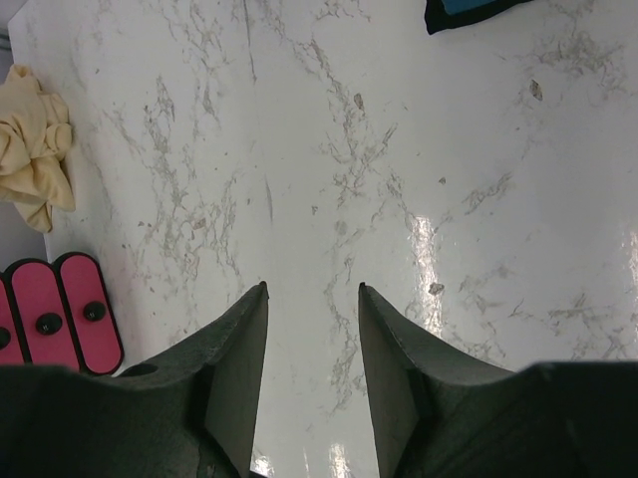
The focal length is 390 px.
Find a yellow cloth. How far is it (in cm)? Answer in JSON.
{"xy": [34, 117], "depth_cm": 56.7}
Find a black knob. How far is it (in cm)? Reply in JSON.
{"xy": [50, 323], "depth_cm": 52.1}
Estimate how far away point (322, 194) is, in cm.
35.0
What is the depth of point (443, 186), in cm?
28.7
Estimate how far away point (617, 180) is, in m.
0.227
